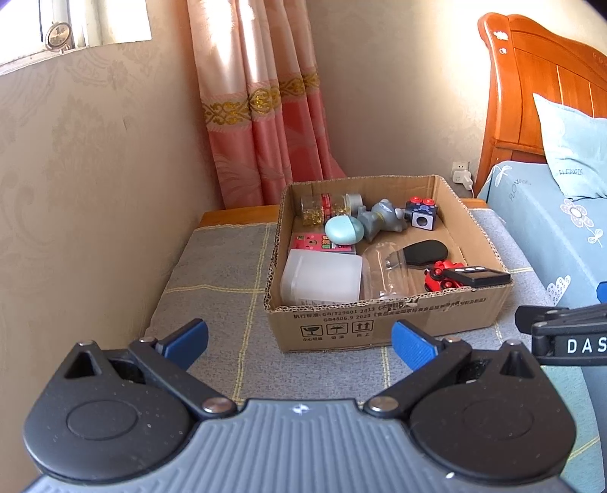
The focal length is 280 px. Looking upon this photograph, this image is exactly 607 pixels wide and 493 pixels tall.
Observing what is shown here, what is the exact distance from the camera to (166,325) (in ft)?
1.039

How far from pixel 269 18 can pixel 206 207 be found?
1.458 ft

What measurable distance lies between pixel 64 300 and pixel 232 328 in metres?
0.194

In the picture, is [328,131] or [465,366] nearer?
[465,366]

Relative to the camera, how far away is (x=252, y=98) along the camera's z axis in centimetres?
45.4

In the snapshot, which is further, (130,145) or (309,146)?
(309,146)

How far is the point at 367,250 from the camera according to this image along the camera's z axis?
34.4cm

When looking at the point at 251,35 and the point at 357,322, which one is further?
the point at 251,35

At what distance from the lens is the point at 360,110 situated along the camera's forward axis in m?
0.925

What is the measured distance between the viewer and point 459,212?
33.4 centimetres

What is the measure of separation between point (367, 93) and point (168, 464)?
1.083 meters

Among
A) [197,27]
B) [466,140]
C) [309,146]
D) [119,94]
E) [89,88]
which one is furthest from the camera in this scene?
[466,140]

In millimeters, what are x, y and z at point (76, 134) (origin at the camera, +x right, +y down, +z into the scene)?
(-239, -129, 210)

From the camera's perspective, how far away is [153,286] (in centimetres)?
36.2

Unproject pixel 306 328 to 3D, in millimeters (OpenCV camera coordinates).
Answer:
(6, 66, 252)

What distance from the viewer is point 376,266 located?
312 mm

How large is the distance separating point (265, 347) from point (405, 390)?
24.7cm

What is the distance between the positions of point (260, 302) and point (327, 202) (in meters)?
0.168

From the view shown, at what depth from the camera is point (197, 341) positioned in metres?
0.115

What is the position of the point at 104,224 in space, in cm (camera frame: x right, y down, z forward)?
(-22.7, -3.6, 27.1)

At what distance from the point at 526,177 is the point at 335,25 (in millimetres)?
837

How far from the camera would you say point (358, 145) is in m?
1.010

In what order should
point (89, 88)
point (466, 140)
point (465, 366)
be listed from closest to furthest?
point (465, 366) < point (89, 88) < point (466, 140)
